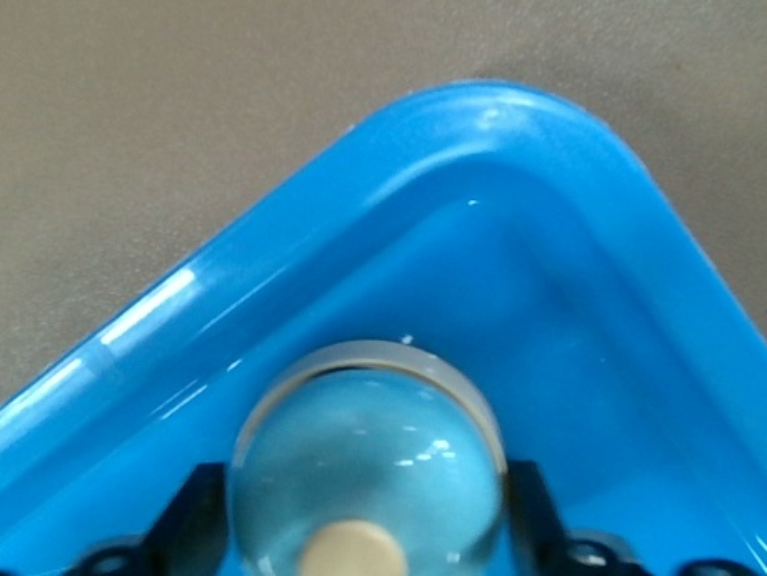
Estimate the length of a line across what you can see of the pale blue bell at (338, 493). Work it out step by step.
Real size ≈ 5.8 cm
Edges: (227, 493), (504, 493)
Size in pixels = 504 − 227 = 277 px
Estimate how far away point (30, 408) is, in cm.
13.2
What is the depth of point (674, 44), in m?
0.145
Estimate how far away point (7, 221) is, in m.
0.160
